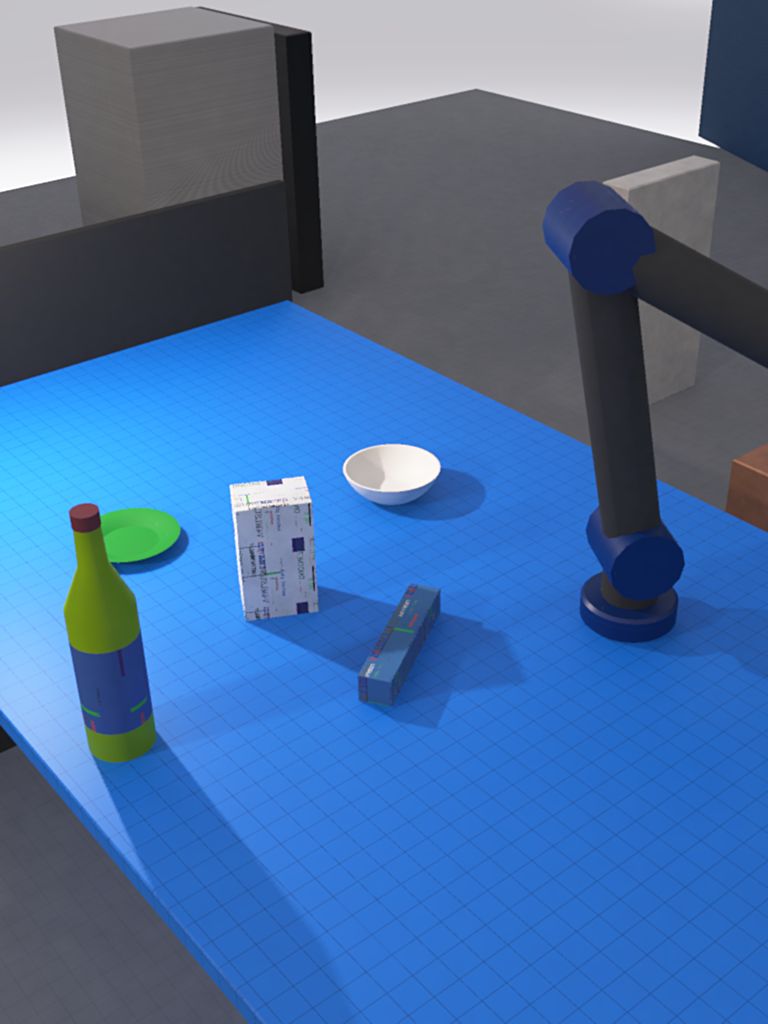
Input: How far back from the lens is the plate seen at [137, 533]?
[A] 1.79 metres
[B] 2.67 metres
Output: [A]
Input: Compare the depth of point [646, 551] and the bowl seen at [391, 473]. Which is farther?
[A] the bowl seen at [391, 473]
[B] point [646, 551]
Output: [A]
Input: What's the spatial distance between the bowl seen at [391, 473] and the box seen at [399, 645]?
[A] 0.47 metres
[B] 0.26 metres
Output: [A]
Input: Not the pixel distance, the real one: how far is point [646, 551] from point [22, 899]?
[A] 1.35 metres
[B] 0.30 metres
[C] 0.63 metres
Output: [A]
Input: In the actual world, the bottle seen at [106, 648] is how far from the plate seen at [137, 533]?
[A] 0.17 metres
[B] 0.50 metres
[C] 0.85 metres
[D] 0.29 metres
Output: [B]
